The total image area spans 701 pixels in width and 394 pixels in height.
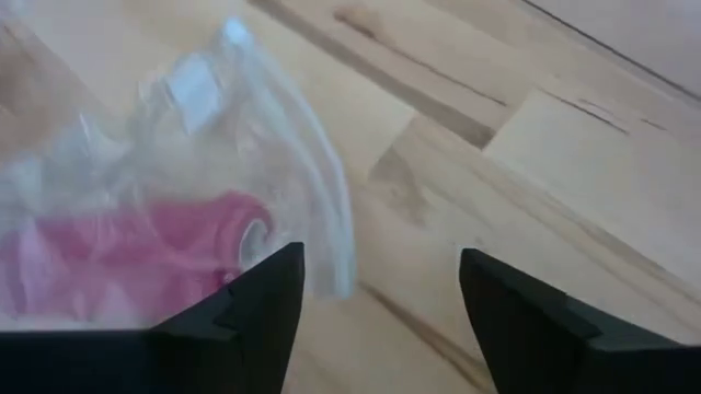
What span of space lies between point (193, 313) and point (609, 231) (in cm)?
13.1

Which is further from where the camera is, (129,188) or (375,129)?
(129,188)

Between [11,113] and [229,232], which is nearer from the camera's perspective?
[229,232]

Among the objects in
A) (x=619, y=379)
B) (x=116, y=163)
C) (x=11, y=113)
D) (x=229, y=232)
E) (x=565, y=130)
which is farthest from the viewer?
(x=11, y=113)

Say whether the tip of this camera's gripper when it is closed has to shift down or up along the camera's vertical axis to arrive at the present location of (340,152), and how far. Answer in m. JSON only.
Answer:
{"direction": "up", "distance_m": 0.038}

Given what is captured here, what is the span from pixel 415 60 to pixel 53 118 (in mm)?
204

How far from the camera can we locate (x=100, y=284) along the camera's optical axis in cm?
16.5

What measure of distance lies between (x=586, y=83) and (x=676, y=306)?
0.272 feet

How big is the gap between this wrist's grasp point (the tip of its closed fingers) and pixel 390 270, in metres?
0.029

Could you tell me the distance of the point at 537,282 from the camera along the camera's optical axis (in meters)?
0.081

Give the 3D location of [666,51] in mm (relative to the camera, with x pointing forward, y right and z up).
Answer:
(130, 116, 54)

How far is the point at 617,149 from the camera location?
0.127m

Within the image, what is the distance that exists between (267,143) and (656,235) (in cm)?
15.2

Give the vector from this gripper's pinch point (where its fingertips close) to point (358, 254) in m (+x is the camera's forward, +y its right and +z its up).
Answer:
(0.032, -0.008, -0.004)

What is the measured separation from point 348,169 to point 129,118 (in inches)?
4.94

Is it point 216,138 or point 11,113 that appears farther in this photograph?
point 11,113

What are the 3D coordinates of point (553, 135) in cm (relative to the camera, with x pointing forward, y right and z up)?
(13.3, 7.6, 2.4)

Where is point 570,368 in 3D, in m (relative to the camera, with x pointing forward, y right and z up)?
(0.061, 0.038, -0.029)

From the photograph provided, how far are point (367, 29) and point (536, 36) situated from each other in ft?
0.237

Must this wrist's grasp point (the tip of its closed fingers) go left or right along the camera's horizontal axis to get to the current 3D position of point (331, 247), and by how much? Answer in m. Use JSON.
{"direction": "left", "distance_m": 0.019}

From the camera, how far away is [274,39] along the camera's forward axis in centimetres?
17.6

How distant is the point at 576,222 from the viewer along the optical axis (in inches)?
4.89

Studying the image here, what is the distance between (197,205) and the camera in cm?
16.3

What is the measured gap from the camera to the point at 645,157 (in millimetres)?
124

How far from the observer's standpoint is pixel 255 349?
0.065m

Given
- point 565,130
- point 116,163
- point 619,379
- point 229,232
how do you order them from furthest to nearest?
point 116,163, point 229,232, point 565,130, point 619,379

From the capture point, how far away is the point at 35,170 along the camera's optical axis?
191mm
